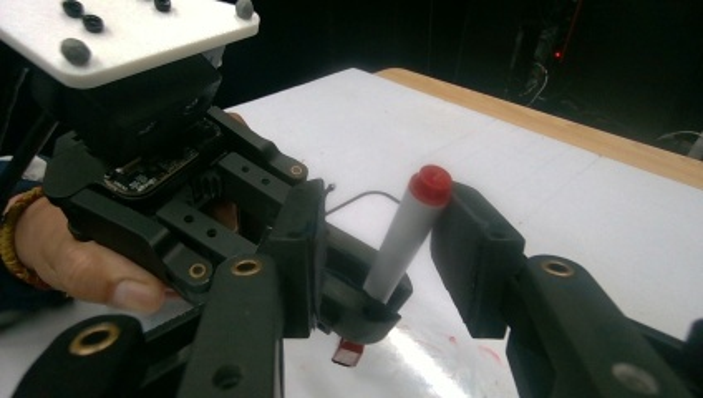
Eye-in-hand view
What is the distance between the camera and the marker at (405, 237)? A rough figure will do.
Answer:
9 cm
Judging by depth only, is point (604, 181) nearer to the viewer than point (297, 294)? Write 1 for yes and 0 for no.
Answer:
0
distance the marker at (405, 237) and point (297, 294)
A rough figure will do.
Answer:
3 cm
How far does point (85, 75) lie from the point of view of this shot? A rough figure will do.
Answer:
9 cm
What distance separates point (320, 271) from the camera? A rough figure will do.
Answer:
9 cm
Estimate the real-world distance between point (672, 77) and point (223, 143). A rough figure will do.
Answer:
170 cm
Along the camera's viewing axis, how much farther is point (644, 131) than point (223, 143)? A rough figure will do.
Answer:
125 cm
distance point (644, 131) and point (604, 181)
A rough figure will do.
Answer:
145 cm
